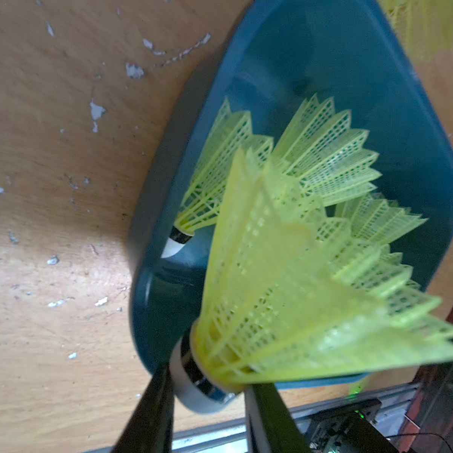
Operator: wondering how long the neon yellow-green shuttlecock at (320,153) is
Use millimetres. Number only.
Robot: 67
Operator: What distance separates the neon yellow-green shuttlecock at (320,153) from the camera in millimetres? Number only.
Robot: 150
